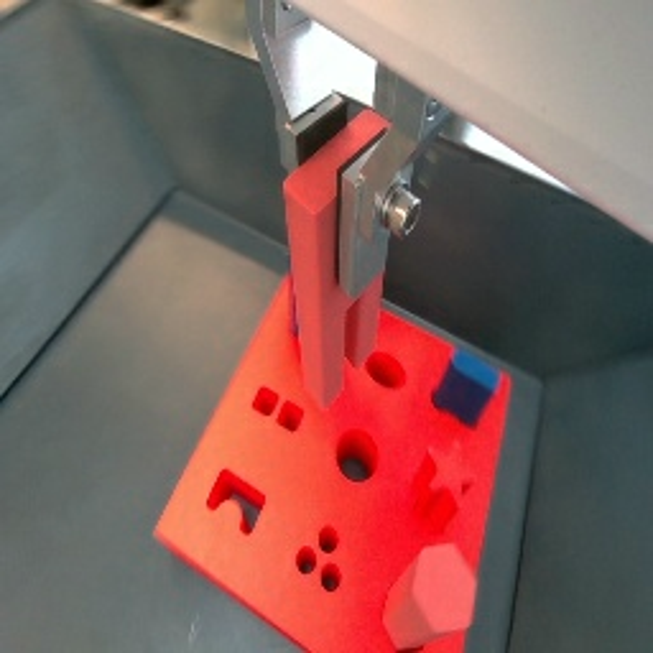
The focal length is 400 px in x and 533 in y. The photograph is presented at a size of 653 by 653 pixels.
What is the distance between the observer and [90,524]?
0.35m

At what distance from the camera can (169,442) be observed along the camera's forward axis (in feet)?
1.26

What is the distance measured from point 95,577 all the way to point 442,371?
33.2 cm

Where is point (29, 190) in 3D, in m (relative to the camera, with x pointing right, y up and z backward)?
(-0.313, 0.111, -0.425)

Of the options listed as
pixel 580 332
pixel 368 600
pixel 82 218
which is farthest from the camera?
pixel 82 218

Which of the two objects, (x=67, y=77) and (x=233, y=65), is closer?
(x=233, y=65)

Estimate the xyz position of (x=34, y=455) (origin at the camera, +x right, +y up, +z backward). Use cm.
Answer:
(-27.1, -9.2, -37.5)

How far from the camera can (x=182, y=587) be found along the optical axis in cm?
33.1

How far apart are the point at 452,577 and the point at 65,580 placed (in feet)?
1.04

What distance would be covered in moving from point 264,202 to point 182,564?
0.30 meters

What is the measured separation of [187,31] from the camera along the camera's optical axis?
43.1cm

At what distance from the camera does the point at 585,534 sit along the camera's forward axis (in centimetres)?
31.7

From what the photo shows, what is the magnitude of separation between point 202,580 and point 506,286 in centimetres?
35.0

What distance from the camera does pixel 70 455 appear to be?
0.38 metres

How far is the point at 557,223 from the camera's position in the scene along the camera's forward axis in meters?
0.35

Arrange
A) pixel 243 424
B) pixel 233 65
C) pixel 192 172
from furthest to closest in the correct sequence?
pixel 192 172, pixel 233 65, pixel 243 424

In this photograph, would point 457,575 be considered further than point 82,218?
No

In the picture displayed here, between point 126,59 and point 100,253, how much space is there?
180mm

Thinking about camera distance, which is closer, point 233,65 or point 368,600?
point 368,600

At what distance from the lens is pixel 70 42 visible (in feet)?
1.52

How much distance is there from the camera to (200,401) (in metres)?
0.40

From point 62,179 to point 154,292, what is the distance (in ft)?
0.45

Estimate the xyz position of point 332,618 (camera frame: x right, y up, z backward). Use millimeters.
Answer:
(10, -156, -281)
